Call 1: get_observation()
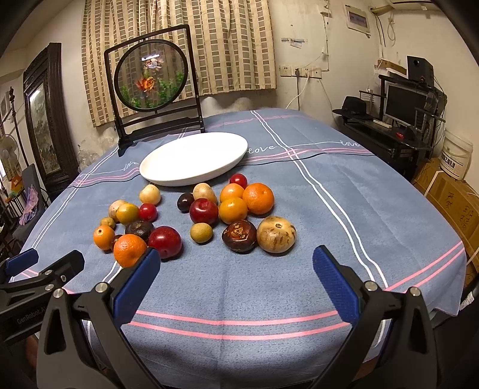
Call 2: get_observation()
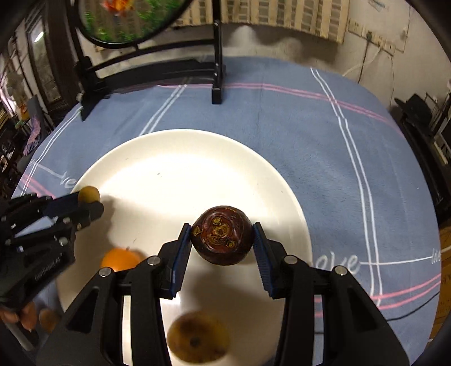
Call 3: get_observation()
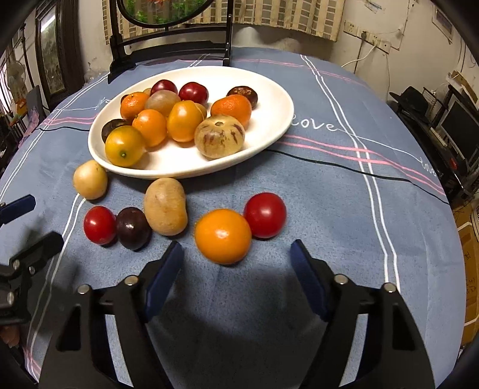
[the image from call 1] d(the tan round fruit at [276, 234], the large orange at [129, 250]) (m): 0.17
